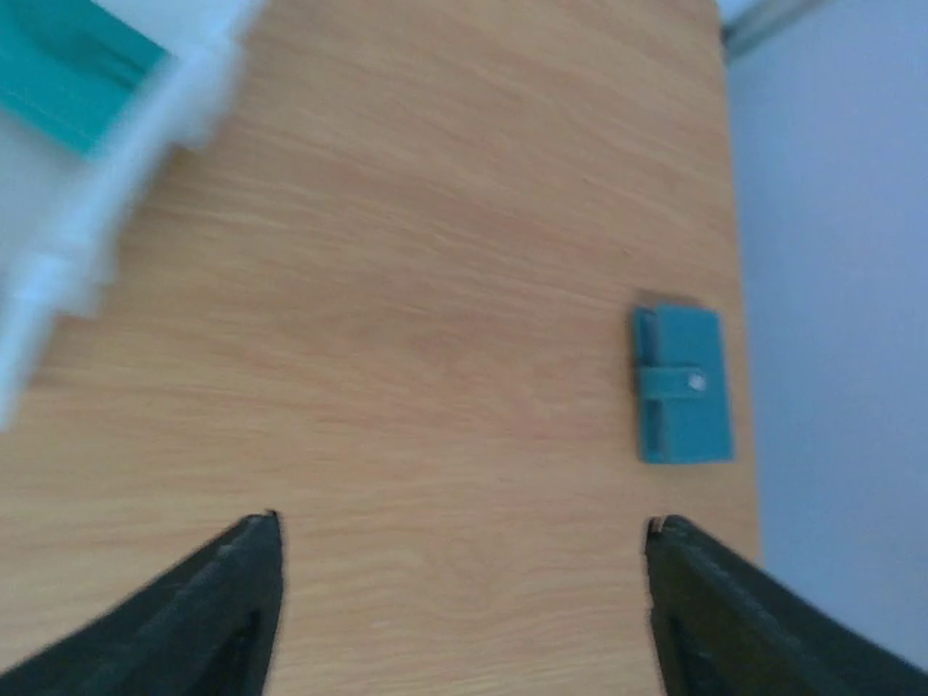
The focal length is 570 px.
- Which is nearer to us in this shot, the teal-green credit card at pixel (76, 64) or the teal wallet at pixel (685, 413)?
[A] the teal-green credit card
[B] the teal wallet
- [A] the teal-green credit card
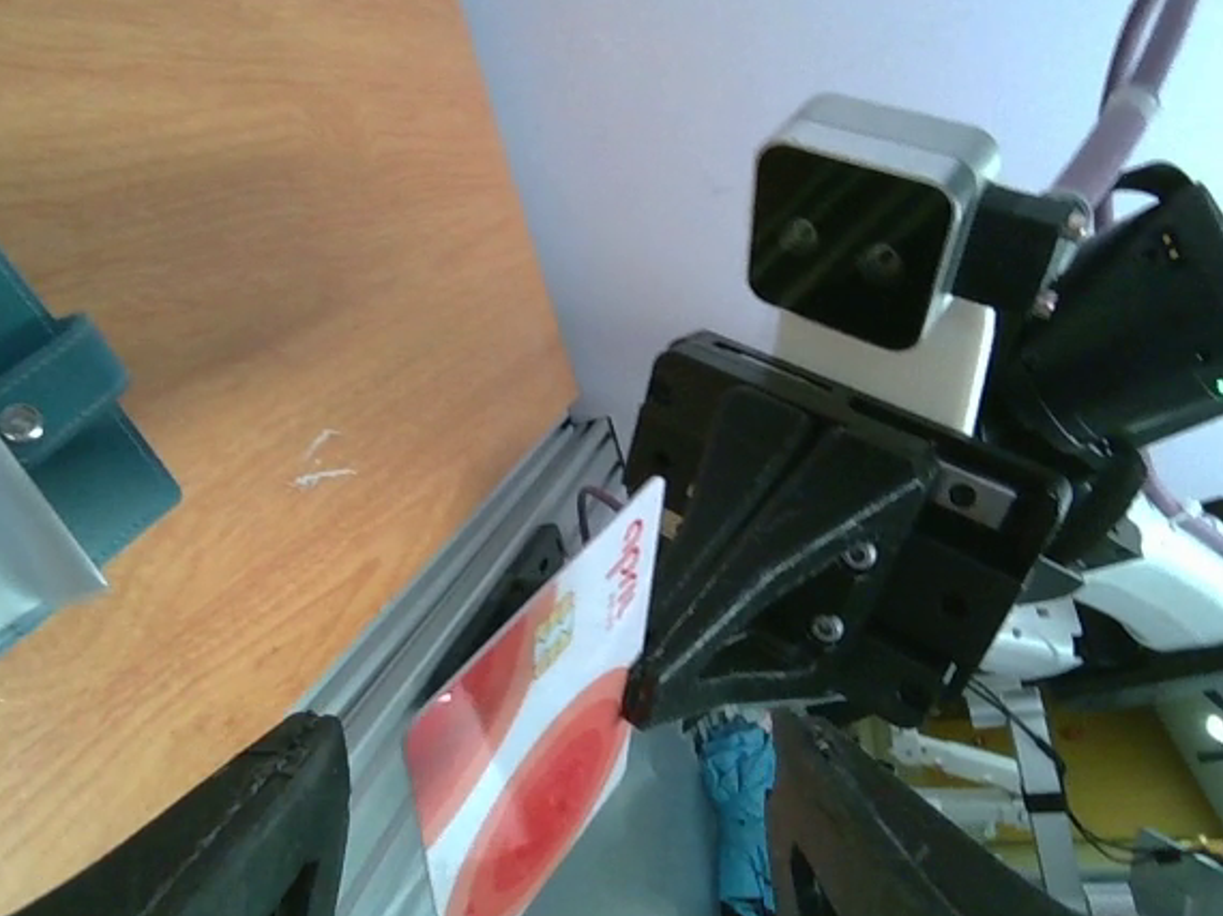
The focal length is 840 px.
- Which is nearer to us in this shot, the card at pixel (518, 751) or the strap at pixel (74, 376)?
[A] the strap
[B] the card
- [B] the card
